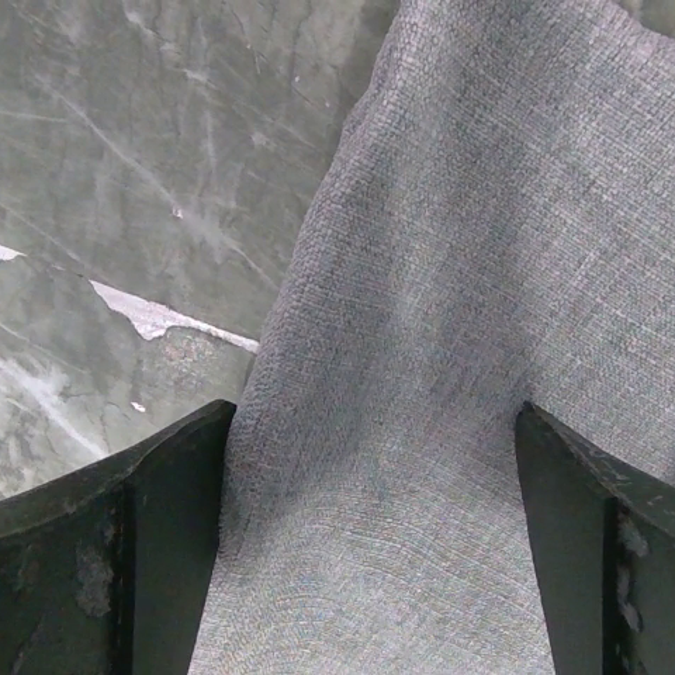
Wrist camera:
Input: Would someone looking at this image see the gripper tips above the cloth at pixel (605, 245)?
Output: no
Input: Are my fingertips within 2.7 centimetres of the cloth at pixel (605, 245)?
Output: no
